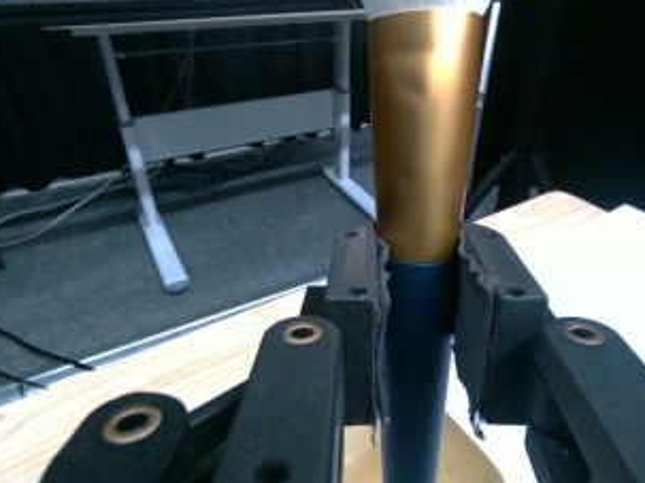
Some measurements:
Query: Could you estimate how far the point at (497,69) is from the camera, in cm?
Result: I'd estimate 135.6 cm.
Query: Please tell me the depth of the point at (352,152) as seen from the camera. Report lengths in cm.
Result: Somewhere near 221.0 cm.
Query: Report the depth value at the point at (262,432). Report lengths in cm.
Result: The point at (262,432) sits about 5.2 cm away.
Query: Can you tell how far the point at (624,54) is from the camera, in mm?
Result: About 1039 mm.
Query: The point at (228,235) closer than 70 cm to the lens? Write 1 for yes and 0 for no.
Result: 0
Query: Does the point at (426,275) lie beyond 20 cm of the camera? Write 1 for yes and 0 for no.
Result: 0
